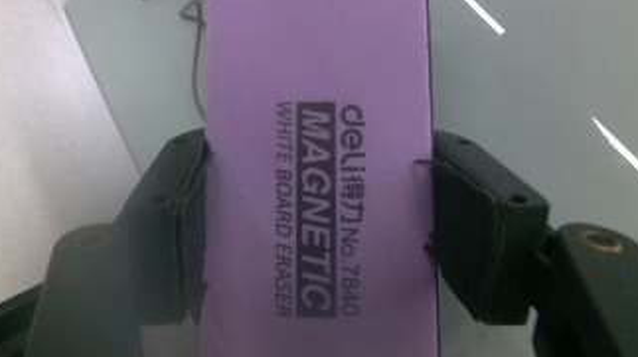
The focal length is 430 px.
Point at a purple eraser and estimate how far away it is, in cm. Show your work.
Position in the image: (320, 271)
Edges: (210, 166), (423, 166)
Size in pixels = 423 − 210 = 213 px
Actual size ≈ 4.1 cm
Distance from the camera = focal length × actual size ÷ size in pixels = 430 × 4.1 ÷ 213 = 8.3 cm
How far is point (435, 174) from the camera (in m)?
0.08
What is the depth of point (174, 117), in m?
0.16
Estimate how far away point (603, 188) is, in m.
0.10
